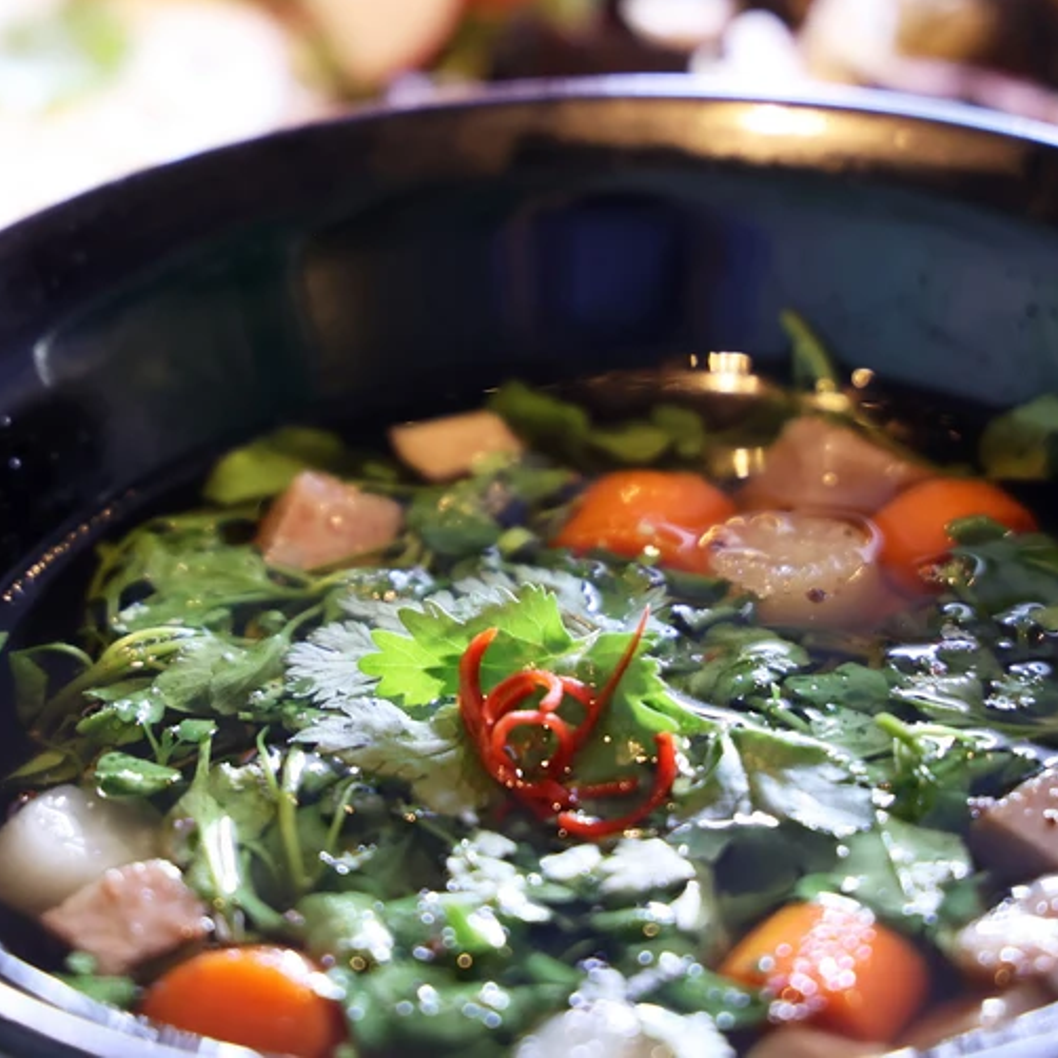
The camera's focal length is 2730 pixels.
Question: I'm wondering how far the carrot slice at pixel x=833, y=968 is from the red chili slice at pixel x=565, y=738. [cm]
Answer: My estimate is 3.9 centimeters.

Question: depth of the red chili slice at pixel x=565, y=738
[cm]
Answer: Depth: 30.1 centimeters.

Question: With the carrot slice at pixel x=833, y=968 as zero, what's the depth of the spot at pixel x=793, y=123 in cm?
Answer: About 8.1 centimeters further away.

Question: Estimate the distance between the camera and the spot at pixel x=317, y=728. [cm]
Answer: 31.2 centimeters or so.

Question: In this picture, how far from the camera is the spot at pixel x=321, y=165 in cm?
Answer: The spot at pixel x=321, y=165 sits about 36.5 centimeters away.

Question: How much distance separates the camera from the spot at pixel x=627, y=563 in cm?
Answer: It's 34.3 centimeters away.

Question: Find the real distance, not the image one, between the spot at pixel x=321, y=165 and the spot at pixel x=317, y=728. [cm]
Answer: About 8.7 centimeters apart.

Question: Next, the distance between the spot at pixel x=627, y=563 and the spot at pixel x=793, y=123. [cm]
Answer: Close to 6.5 centimeters.

